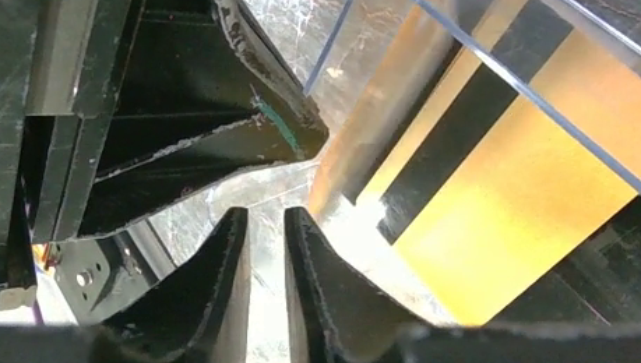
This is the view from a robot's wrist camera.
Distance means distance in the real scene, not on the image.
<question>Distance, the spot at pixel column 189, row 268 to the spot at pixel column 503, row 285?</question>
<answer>Roughly 4.7 inches.</answer>
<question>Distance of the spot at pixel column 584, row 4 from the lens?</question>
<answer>Roughly 6.0 inches.</answer>
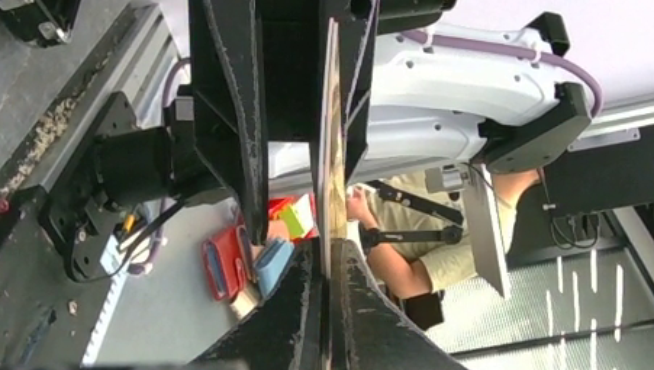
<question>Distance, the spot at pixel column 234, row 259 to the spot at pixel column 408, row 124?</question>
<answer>Roughly 15.0 inches.</answer>
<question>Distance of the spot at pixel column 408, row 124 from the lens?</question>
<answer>Roughly 20.1 inches.</answer>
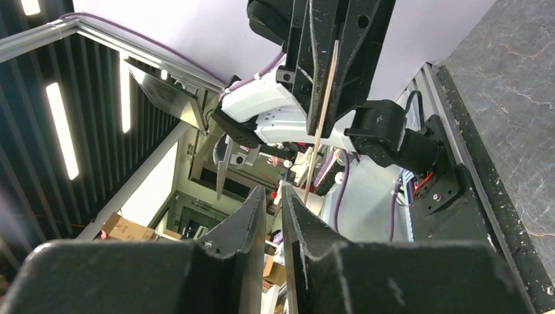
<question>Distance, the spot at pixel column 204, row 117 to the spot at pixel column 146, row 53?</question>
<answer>Roughly 9.3 inches.</answer>
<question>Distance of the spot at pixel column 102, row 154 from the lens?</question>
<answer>Roughly 142.6 inches.</answer>
